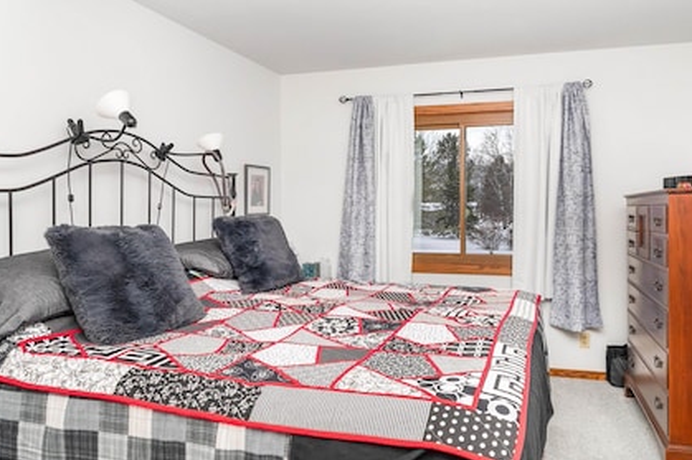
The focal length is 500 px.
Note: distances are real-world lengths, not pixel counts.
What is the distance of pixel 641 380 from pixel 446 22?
2.53m

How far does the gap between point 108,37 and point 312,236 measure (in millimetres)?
2328

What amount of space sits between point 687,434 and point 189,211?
121 inches

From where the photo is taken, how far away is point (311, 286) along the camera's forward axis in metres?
3.01

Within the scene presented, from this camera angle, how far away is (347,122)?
171 inches

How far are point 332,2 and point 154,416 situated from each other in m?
2.36

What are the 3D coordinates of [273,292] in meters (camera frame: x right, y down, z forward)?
(-0.40, 0.35, 2.80)

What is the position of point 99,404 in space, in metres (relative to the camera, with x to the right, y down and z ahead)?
(-0.68, 0.48, 1.43)

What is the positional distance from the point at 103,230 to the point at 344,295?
1232mm

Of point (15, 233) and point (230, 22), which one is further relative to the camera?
point (230, 22)

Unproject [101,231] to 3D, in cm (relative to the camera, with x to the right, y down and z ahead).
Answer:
(-93, 0, 196)

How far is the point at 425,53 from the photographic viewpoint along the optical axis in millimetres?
3785

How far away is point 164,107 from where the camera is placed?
3.09 m

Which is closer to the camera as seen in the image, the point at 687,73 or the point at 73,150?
the point at 73,150

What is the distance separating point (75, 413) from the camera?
4.77 ft

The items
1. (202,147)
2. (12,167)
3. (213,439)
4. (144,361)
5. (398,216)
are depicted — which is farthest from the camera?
(398,216)

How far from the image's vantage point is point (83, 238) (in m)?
1.88

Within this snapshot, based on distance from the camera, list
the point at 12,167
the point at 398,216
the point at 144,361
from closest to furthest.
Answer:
1. the point at 144,361
2. the point at 12,167
3. the point at 398,216

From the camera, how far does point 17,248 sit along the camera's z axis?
7.50 ft

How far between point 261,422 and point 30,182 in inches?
70.4

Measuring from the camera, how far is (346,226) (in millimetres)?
4255

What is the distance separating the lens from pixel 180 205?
3.29 m
